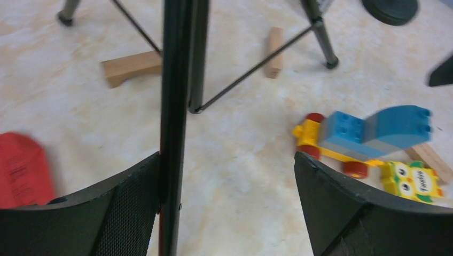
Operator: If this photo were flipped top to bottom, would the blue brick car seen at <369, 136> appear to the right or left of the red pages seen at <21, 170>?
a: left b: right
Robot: b
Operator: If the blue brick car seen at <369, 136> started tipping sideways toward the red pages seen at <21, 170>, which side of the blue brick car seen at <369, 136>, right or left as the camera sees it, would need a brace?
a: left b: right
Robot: a
